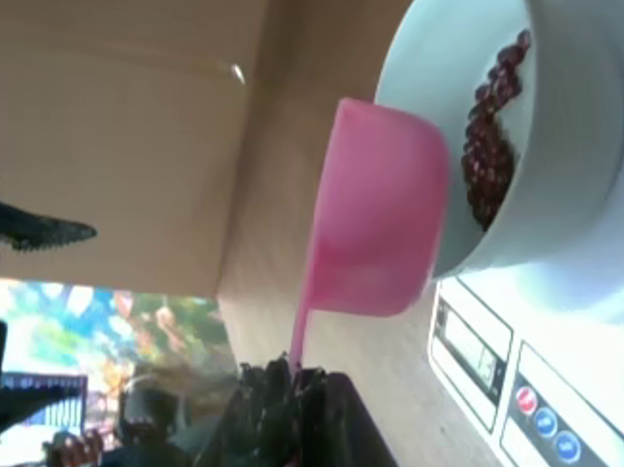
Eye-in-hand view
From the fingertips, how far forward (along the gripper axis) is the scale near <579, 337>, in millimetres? 114 millimetres.
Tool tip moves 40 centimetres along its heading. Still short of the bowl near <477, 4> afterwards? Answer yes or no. No.
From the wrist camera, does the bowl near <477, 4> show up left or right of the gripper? Right.
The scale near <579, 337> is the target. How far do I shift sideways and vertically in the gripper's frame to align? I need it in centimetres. Right: 10.0 centimetres / down: 7.9 centimetres.
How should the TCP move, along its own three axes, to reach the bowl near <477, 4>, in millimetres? Right: 66 millimetres / up: 31 millimetres / forward: 183 millimetres.
